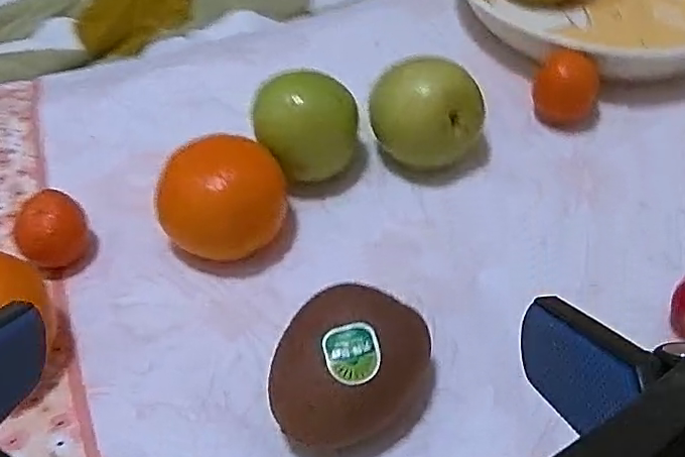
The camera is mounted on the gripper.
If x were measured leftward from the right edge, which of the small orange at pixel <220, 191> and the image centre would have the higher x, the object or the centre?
The object.
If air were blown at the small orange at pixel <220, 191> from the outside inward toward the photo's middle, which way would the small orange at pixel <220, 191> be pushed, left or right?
Right.
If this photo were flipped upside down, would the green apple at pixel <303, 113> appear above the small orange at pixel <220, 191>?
No.
